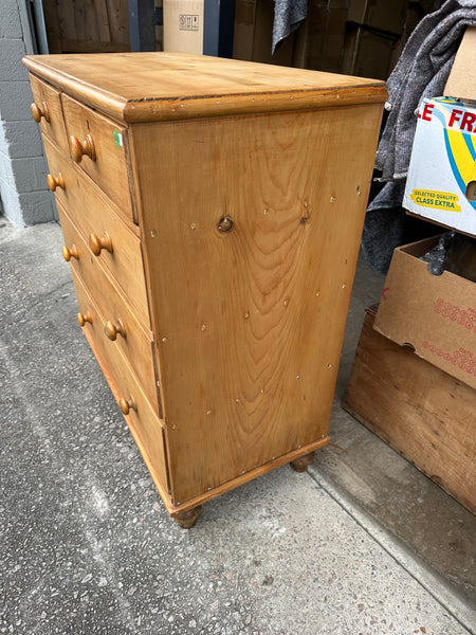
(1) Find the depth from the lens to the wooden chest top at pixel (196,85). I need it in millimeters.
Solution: Approx. 1175 millimeters.
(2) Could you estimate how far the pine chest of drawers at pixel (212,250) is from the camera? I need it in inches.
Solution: Approx. 49.0 inches.
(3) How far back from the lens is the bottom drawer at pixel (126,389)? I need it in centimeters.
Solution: Approx. 175.7 centimeters.
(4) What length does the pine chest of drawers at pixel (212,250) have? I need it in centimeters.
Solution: Approx. 96.5 centimeters.
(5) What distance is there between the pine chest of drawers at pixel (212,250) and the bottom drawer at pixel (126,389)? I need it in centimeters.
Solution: Approx. 68.1 centimeters.
